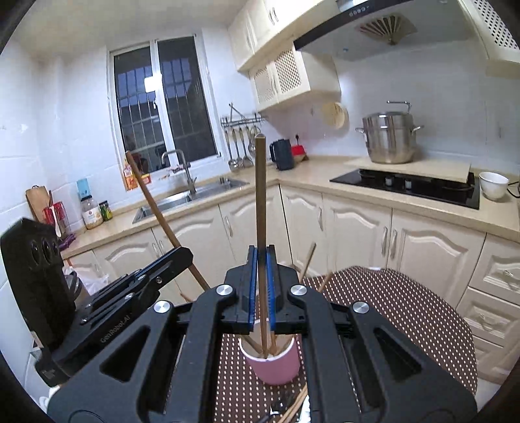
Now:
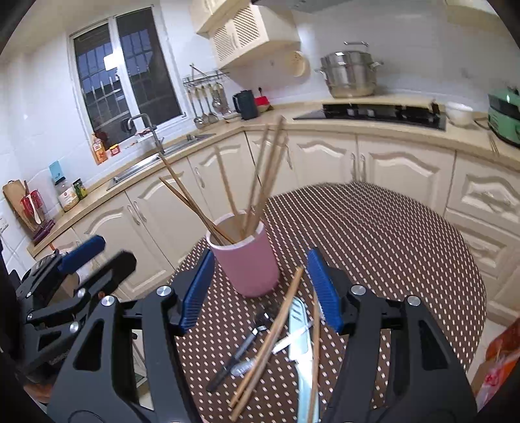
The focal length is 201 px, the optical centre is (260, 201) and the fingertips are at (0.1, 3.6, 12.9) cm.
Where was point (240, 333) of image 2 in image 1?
[256, 413]
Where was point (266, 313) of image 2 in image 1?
[281, 402]
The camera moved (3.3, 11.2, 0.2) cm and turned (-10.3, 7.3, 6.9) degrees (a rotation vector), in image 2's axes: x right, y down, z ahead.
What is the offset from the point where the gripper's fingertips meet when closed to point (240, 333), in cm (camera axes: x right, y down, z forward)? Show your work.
Match in image 1: (256, 413)
Lens distortion: too large to triangulate
Depth ≈ 22.7 cm
Right of the camera ≈ -2.7 cm
Down from the camera ≈ 17.9 cm
Offset = (right, down, depth) − fingertips = (-2.7, 17.9, 22.7) − (0.1, 3.6, 12.9) = (-2.8, 14.3, 9.8) cm
If I closed now, would that point be between the fingertips? no
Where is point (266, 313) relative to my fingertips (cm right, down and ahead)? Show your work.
Match in image 1: (281, 402)
Lens distortion: too large to triangulate
Depth ≈ 24.6 cm
Right of the camera ≈ 0.8 cm
Down from the camera ≈ 15.5 cm
Offset = (right, down, depth) − fingertips = (0.8, 15.5, 24.6) − (0.1, 3.6, 12.9) = (0.7, 11.9, 11.7) cm
If I closed now, would that point be between the fingertips? no
